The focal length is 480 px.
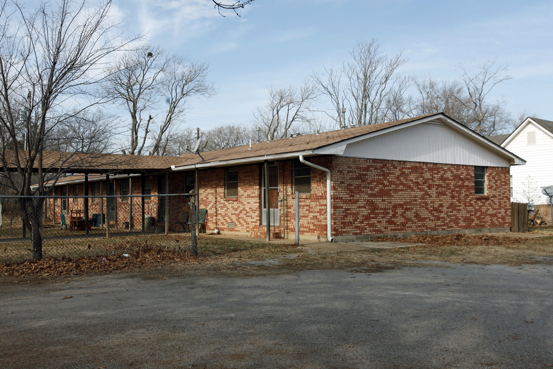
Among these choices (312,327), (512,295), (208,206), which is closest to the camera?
(312,327)

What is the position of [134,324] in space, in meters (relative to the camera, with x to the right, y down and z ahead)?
(-1.59, 1.57, 5.35)

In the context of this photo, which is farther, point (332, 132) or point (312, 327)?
point (332, 132)

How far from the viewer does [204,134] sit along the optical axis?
55210 mm

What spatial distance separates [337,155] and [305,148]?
3.38 feet

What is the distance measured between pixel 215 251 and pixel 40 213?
165 inches

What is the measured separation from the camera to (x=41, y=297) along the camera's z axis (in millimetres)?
6866

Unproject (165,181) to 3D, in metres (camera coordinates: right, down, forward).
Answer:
(-5.22, -0.16, 22.36)

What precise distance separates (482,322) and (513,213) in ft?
53.3

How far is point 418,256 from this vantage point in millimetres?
11862

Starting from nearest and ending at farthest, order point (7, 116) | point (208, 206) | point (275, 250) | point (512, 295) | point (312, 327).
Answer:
point (312, 327) → point (512, 295) → point (7, 116) → point (275, 250) → point (208, 206)

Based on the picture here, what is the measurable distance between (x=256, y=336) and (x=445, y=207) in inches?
556

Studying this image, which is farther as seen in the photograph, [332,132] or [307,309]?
[332,132]

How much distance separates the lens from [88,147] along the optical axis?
1116 cm

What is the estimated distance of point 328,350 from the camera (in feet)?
14.5

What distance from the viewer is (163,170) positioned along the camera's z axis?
64.7 feet

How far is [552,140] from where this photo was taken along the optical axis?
89.6 feet

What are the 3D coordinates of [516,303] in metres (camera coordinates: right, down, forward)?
(3.26, 1.61, 6.49)

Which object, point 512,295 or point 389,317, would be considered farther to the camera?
point 512,295

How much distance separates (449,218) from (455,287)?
10.6 metres

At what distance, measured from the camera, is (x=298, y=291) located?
7262 millimetres

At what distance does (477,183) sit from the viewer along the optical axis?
62.0 feet

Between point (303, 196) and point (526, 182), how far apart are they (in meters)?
19.2
